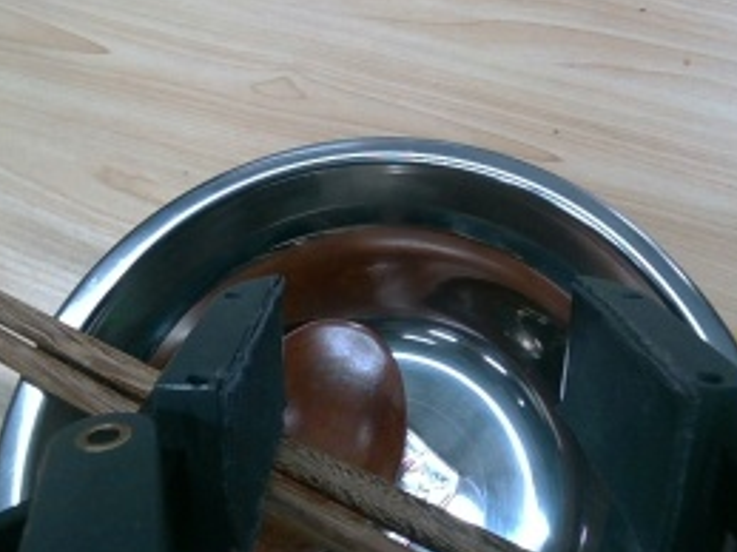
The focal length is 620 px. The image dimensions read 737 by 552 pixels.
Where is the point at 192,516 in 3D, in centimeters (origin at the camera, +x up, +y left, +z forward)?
(-2.8, 2.1, 7.2)

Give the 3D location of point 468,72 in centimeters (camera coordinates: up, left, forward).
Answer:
(7.5, -3.7, 22.8)

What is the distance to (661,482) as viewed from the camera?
0.239ft

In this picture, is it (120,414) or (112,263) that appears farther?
(112,263)

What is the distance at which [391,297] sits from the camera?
0.510 feet

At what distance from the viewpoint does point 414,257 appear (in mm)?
150

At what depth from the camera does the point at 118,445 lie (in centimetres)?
6.5

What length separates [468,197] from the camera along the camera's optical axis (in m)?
0.141

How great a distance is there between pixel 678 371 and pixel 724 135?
170 millimetres

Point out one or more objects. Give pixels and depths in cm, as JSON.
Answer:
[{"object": "brown spoon", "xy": [342, 382], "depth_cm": 14.3}]

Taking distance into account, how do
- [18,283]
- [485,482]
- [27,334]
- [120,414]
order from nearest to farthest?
[120,414]
[27,334]
[485,482]
[18,283]

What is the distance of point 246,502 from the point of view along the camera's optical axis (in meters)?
0.076

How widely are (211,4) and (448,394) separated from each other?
7.59 inches

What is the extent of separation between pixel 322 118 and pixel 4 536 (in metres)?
0.177

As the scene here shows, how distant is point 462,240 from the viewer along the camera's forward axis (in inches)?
5.76

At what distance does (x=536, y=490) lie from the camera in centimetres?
14.1

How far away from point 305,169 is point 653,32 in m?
0.170
